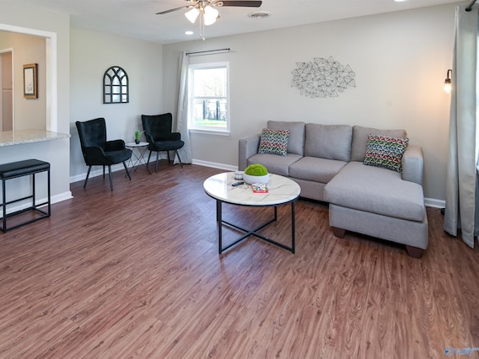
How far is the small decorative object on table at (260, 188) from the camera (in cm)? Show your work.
Endpoints: (251, 188), (268, 188)
Physical size ~ 15.2 cm
Apparent size = 268 - 251 = 17 px
Focal length ~ 340 px
Distance from the camera = focal length * physical size / apparent size = 340 * 15.2 / 17 = 304.0 cm
